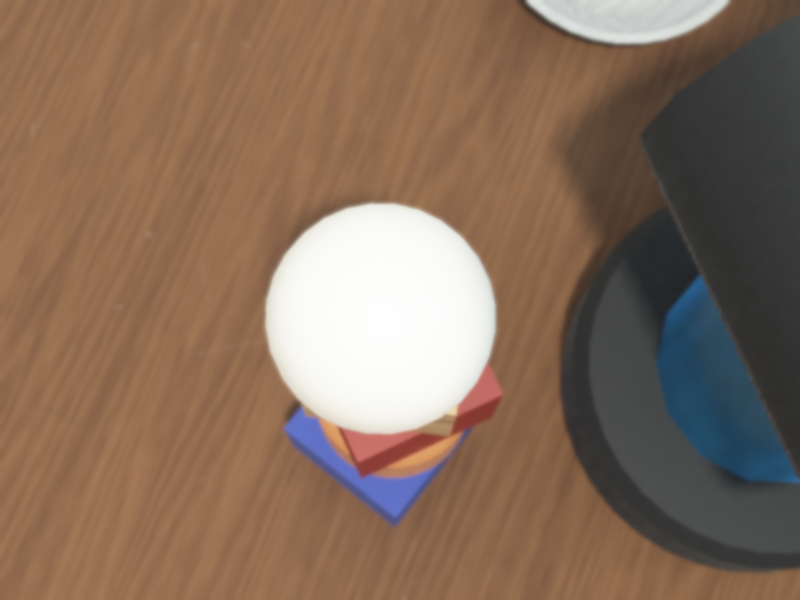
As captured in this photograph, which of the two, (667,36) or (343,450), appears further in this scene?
(667,36)

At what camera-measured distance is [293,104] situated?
0.438 m

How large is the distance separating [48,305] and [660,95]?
19.8cm

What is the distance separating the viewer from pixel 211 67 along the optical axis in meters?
0.441

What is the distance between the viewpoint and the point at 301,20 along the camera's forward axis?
1.458 ft

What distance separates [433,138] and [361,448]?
0.150 meters

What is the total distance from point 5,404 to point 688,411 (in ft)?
0.649

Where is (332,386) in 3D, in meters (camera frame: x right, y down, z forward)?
(-0.012, 0.015, 0.248)

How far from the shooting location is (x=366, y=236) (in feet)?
0.814

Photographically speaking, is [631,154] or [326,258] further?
[631,154]

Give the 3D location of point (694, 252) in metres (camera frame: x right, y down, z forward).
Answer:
(0.058, -0.009, 0.277)

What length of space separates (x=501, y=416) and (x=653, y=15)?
13.4 cm

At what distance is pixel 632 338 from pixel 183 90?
0.160m

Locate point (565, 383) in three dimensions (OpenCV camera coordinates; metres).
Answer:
(0.047, 0.024, 0.405)

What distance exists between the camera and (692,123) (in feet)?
0.847

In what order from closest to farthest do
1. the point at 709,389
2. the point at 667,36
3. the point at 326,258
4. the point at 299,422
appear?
1. the point at 326,258
2. the point at 709,389
3. the point at 299,422
4. the point at 667,36

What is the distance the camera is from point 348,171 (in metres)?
0.433

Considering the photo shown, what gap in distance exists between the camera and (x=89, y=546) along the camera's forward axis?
16.04 inches

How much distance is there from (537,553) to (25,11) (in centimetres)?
23.0

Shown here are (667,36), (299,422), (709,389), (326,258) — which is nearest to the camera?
(326,258)

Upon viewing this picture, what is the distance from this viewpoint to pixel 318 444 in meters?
0.376

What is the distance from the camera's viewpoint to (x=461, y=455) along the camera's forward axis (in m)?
0.414

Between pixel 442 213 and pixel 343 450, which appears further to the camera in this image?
pixel 442 213
